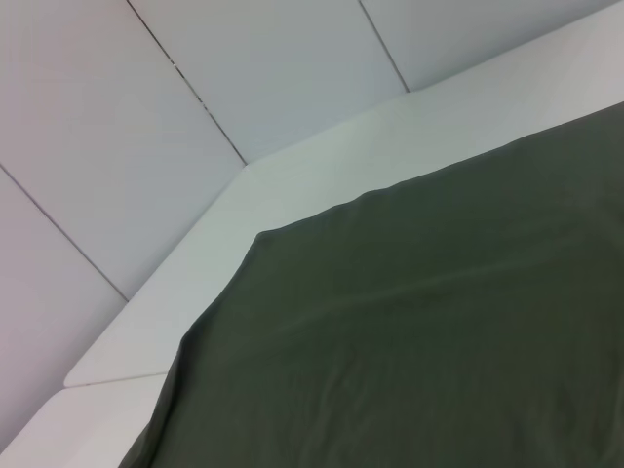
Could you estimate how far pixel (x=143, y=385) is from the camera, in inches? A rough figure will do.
Approx. 26 in.

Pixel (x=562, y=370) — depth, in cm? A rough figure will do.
Approx. 35 cm.

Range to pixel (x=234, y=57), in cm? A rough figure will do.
Approx. 99 cm.

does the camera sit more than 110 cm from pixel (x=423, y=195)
No.

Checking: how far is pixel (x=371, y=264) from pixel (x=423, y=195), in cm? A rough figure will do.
Approx. 11 cm.

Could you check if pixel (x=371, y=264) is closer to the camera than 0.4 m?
No.

